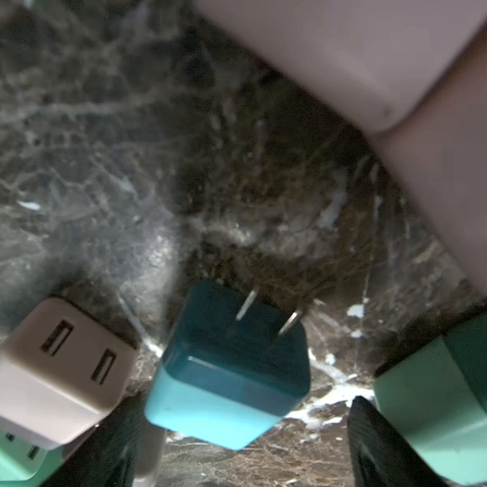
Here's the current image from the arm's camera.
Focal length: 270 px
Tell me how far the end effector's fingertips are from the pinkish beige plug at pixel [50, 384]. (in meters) 0.062 m
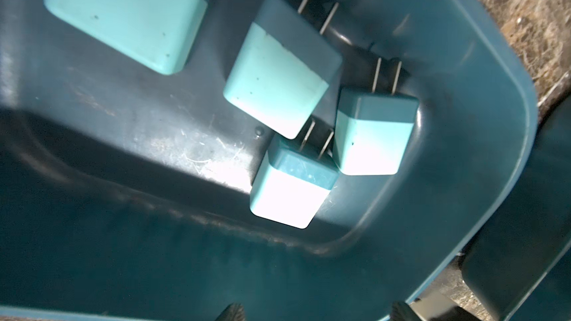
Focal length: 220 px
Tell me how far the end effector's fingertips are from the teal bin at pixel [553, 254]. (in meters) 0.194 m
